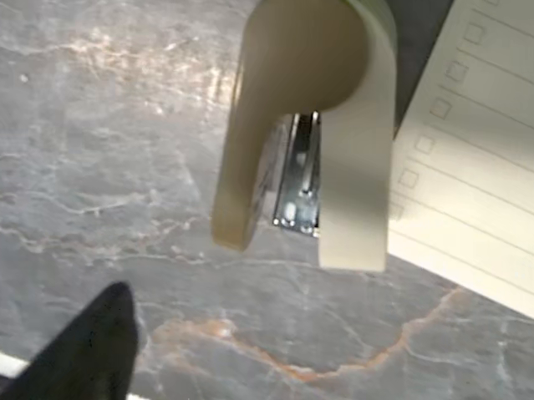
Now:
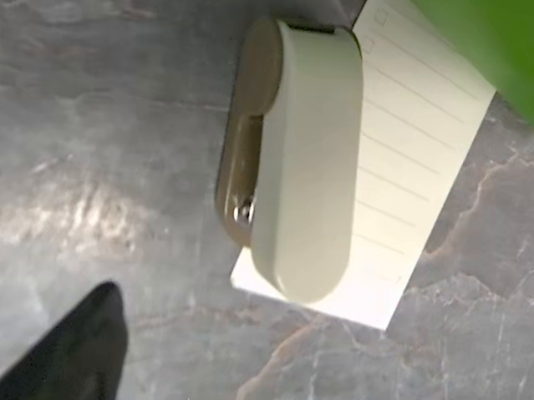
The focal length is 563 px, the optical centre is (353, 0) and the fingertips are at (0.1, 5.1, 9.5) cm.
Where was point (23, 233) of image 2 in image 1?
[167, 108]
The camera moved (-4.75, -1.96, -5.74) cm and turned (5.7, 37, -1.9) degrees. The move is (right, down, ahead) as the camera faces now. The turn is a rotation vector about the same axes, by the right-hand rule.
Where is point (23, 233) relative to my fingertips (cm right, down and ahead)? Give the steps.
In image 1: (167, 108)
Lens distortion: small
Without the rotation = (167, 108) rotated by (-5.7, -37, 1.9) degrees = (-493, 247)
Disparity in x = -493 - 23 = -516 px
Pixels from centre = -493 - 353 = -846 px
Depth = (focal length * move right - pixels from centre * move ahead) / disparity = (563 * (-4.75) - (-846) * (-5.74)) / (-516) = (-2674.25 - 4856.04) / (-516) = -7530.29 / (-516) = 14.6 cm
Right of the camera: about -8.6 cm
Down from the camera: about 5.7 cm
From the fingertips = (right, down, depth) - fingertips = (-8.6, 5.7, 14.6) - (0.1, 5.1, 9.5) = (-8.7, 0.6, 5.1) cm
If I closed now, would that point be between the fingertips? no
